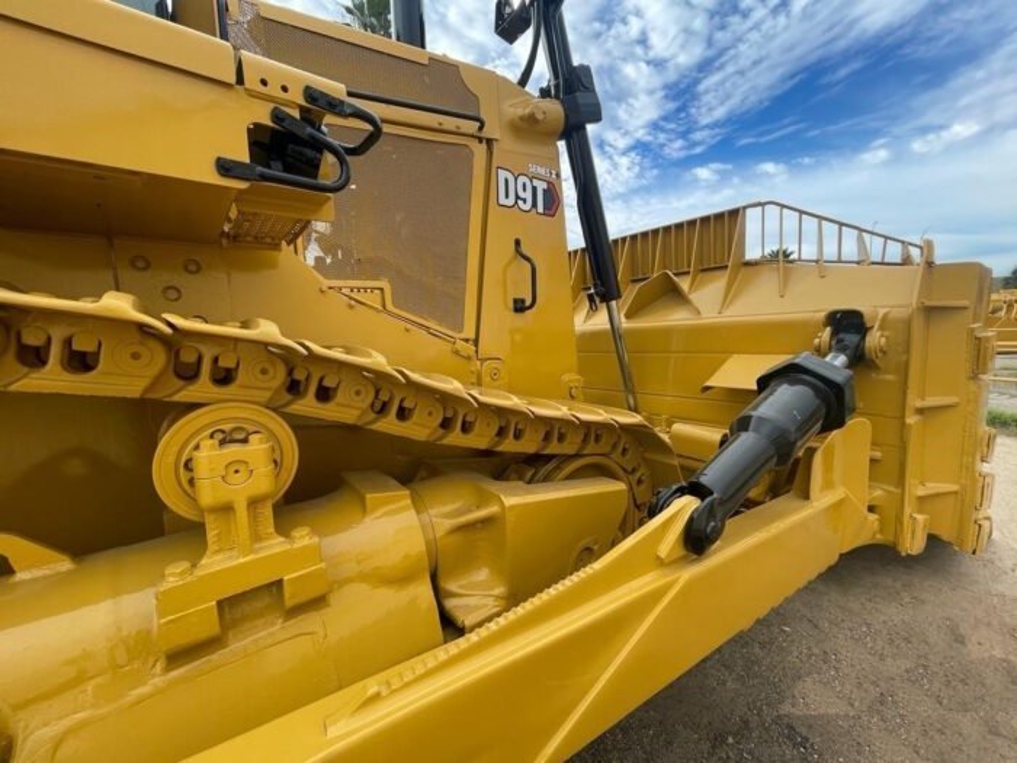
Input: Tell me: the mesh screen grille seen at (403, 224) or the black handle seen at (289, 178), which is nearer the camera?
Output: The black handle.
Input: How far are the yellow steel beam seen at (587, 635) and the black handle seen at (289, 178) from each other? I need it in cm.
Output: Around 146.1 centimetres.
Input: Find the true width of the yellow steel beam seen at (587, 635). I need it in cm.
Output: Around 39.4 centimetres.
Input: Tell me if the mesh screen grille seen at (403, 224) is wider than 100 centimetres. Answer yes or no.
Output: No.
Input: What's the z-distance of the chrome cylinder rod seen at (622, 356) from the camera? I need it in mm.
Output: Around 2893 millimetres.
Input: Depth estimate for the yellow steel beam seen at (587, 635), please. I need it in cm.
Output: Around 157.4 centimetres.
